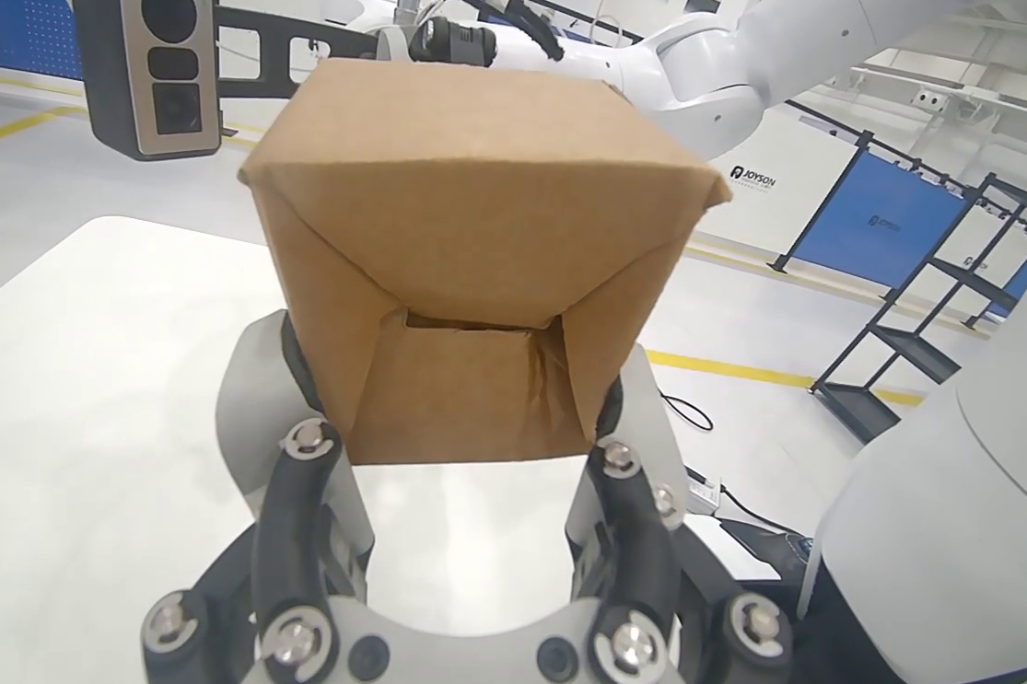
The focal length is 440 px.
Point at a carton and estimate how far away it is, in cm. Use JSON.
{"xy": [467, 168], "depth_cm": 7.0}
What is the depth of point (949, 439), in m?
0.289
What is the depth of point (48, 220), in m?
1.478
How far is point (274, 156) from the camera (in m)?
0.069
